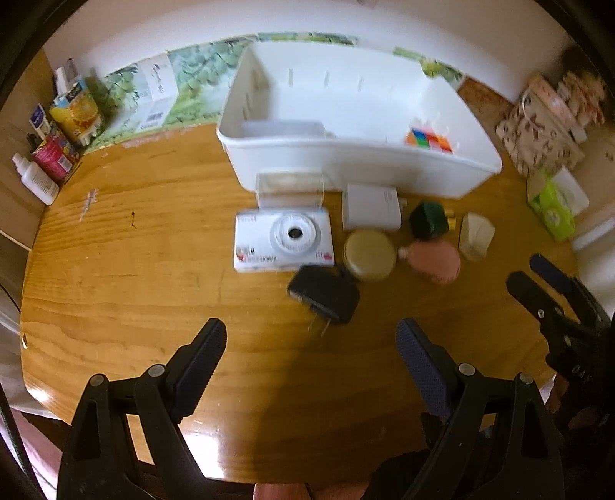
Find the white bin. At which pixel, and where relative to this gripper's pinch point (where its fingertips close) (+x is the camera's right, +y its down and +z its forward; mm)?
(345, 169), offset (35, -117, 77)

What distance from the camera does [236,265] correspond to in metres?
0.20

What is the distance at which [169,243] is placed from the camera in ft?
0.71

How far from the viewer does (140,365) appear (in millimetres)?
172

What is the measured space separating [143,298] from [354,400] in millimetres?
228

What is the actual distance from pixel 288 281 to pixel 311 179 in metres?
0.10

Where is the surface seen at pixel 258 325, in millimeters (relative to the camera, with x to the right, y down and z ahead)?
(-44, 61, 200)

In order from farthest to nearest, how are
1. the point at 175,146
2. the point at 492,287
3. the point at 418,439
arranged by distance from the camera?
the point at 175,146 → the point at 492,287 → the point at 418,439

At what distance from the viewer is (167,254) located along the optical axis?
213mm

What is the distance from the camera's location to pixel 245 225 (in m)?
0.21

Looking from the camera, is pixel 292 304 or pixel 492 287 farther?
pixel 492 287

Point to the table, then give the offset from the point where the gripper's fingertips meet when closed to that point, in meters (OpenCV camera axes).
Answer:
[115, 269], offset (-0.217, -0.021, 0.070)

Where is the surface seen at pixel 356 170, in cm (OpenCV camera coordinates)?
(4.6, -8.2, 20.9)

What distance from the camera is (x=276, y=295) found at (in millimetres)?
211

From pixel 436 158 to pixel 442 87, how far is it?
21.3cm

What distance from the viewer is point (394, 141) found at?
11.50 inches

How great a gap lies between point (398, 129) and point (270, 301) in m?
0.30

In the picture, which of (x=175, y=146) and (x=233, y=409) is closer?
(x=233, y=409)

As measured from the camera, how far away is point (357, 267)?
0.21 m
